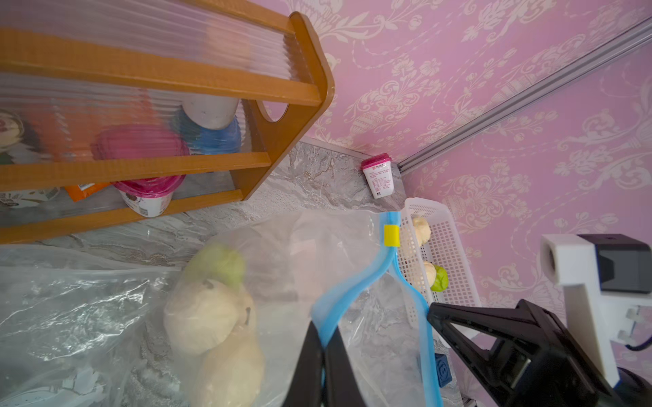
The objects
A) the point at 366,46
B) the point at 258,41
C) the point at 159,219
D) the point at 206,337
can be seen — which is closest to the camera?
the point at 258,41

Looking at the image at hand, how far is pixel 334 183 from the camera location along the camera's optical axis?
64.2 cm

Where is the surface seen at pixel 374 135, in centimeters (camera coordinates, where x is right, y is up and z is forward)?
(15.8, 18.6, 71.2)

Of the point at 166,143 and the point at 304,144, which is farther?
the point at 304,144

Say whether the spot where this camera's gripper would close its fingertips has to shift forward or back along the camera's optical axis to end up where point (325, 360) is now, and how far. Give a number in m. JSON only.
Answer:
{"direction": "back", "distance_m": 0.024}

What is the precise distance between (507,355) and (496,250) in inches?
23.44

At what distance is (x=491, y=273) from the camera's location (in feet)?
2.197

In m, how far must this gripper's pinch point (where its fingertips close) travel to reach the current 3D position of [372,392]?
0.525

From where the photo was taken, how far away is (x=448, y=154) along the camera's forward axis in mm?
799

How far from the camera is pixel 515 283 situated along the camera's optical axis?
24.57 inches

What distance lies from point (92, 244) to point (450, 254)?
33.61 inches

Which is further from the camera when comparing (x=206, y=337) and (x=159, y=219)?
(x=159, y=219)

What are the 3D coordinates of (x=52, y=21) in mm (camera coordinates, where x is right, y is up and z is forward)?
(-153, 94, 129)

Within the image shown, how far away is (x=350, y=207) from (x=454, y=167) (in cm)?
41.0

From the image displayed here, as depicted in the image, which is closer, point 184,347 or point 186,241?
point 184,347

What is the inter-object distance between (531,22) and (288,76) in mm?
529

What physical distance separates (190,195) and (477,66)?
66.1cm

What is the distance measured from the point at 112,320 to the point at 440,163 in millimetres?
909

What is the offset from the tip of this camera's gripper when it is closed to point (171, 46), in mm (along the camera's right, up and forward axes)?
(-111, 155, 71)

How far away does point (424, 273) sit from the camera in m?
0.557

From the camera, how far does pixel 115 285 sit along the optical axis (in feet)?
1.035

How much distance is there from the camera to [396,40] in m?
0.434

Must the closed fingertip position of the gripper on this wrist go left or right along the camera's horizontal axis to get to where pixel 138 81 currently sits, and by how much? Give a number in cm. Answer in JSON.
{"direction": "left", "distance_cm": 11.7}

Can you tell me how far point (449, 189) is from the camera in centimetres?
78.4

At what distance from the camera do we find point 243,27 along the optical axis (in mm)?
219

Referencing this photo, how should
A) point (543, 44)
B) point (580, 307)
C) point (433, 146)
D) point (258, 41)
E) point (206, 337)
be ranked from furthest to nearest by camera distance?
1. point (433, 146)
2. point (543, 44)
3. point (206, 337)
4. point (258, 41)
5. point (580, 307)

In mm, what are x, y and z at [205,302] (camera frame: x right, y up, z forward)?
(-135, -110, 260)
